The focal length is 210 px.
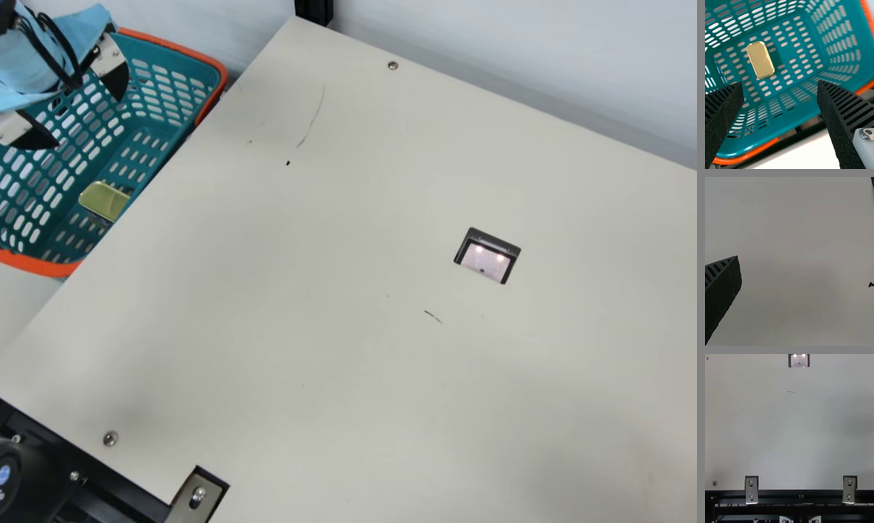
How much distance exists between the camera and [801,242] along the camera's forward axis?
35.5 cm

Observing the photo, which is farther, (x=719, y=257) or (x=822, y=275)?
(x=719, y=257)

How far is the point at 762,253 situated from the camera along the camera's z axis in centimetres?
35.0

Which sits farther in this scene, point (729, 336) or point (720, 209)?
point (720, 209)

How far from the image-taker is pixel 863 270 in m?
0.308

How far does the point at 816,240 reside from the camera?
355 millimetres

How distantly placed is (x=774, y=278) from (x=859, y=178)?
12.24 inches

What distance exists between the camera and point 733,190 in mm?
469

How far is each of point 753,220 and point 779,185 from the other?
4.70 inches

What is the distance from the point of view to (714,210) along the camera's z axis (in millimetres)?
434

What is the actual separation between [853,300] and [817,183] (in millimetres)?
288

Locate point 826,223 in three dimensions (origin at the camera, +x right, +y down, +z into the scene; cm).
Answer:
(7.0, -7.0, 37.6)

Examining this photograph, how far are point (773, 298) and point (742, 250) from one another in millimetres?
109

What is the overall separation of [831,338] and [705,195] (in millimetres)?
394

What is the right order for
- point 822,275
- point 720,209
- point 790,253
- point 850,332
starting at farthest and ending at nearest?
point 720,209
point 790,253
point 822,275
point 850,332

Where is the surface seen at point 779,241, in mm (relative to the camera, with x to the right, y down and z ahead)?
(-15, -35, 363)

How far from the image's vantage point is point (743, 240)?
0.374 metres

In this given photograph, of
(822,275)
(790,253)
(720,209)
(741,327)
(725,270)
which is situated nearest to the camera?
(725,270)

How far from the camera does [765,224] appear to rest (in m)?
0.393

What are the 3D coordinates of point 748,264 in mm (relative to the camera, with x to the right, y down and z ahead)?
(-63, 5, 340)

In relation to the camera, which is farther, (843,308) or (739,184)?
(739,184)

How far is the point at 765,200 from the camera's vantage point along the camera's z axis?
1.437ft

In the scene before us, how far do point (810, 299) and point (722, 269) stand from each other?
0.650 ft
